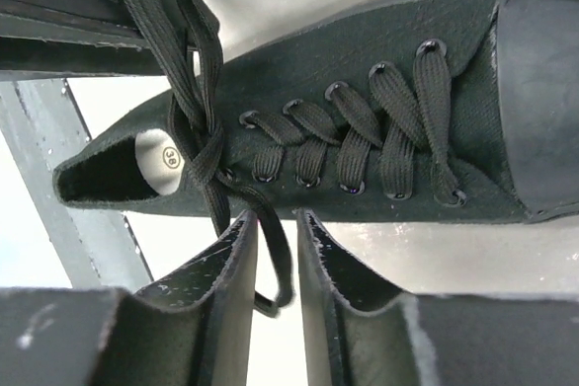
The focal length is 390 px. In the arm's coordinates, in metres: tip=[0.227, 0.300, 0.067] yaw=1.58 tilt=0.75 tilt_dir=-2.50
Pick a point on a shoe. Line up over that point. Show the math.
Shoe: pixel (441, 103)
Spot straight below the gripper: (281, 214)
Offset right in the image ≈ 0.053 m
Offset up in the image ≈ 0.048 m
Image right, in the arm's axes = (cos(yaw), sin(yaw)) = (cos(1.58), sin(1.58)) = (-0.009, 1.000)
Image up, in the arm's axes = (-sin(yaw), cos(yaw)) = (-1.000, -0.009)
Move = offset right × image right + offset up × image up = 0.053 × (-0.009, 1.000) + 0.048 × (-1.000, -0.009) = (-0.048, 0.053) m
Goal = tip + move = (0.227, 0.300) + (-0.048, 0.053) = (0.179, 0.353) m
Distance to move = √((-0.048)² + 0.053²) = 0.072 m
Lined up to begin with (within 0.02 m)? 0.072 ≥ 0.02, so no
